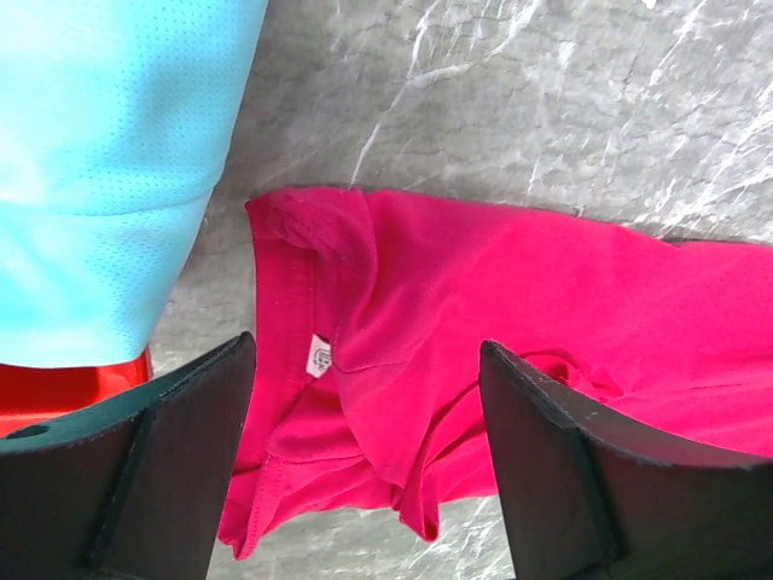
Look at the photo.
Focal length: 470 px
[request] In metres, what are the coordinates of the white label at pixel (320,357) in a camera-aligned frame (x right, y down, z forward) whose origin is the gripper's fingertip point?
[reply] (-0.027, 0.016, 0.097)
